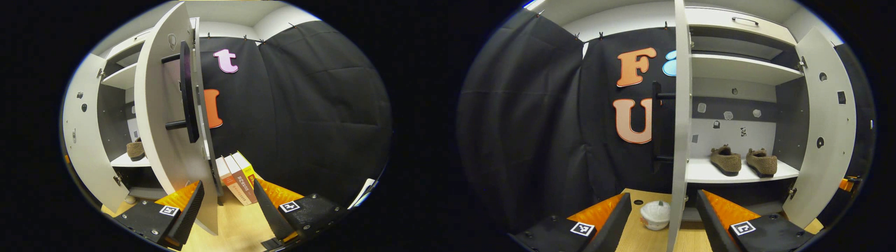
please estimate depth for point [775, 135]
In cm, please. 61.3
Could you estimate how far the cabinet shelf located at [703, 173] is from the camera in cm? 46.6
Which one is less deep in the scene, point [615, 113] or point [713, 75]? point [713, 75]
what depth is point [736, 163] at
In cm, please. 41.9
